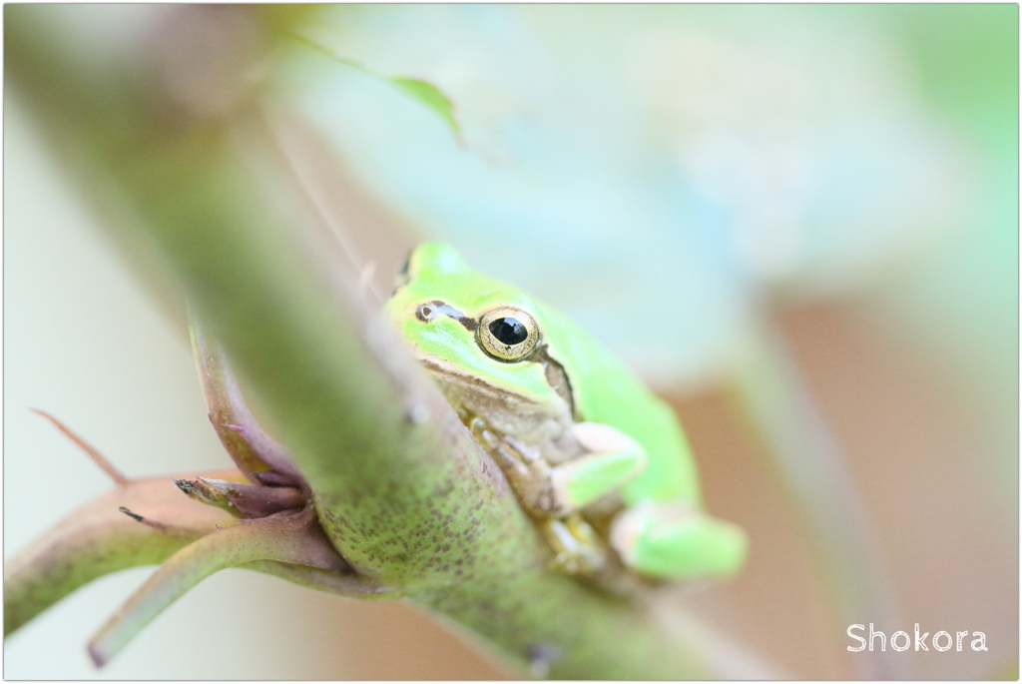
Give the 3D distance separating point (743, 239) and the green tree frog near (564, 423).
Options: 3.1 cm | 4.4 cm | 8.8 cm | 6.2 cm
4.4 cm
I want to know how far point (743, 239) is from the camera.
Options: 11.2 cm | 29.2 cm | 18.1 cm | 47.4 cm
11.2 cm
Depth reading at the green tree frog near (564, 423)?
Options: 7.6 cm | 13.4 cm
7.6 cm
